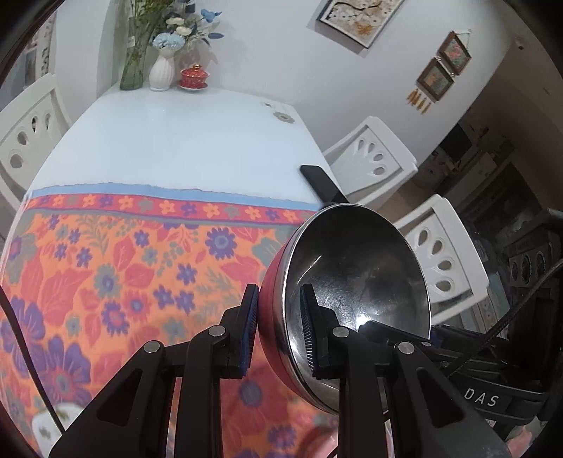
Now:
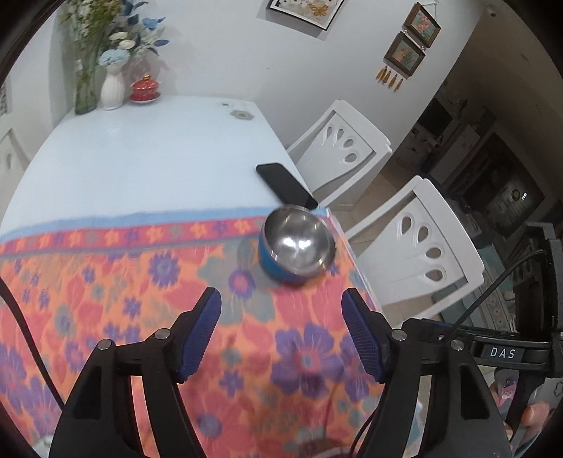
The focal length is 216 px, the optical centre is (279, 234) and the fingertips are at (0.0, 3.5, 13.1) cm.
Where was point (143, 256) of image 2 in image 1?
[200, 228]
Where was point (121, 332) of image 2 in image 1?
[173, 296]
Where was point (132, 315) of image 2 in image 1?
[186, 281]
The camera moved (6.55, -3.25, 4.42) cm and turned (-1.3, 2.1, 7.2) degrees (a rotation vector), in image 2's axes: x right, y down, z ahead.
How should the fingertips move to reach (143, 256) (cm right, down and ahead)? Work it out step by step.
In image 1: (200, 228)
Lens distortion: too large to triangulate
Estimated depth ≈ 27.2 cm
Right of the camera ≈ -20.1 cm
Down from the camera ≈ 3.2 cm
From the fingertips = (right, down, depth) − fingertips = (-20.1, 3.2, 27.2) − (0.0, 3.5, 13.1) = (-20.1, -0.3, 14.1) cm
Between the fingers? no
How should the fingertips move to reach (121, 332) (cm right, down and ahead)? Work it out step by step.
In image 1: (173, 296)
Lens distortion: too large to triangulate
Estimated depth ≈ 20.0 cm
Right of the camera ≈ -20.0 cm
Down from the camera ≈ 12.4 cm
From the fingertips = (right, down, depth) − fingertips = (-20.0, 12.4, 20.0) − (0.0, 3.5, 13.1) = (-20.0, 8.9, 6.9) cm
Between the fingers? no
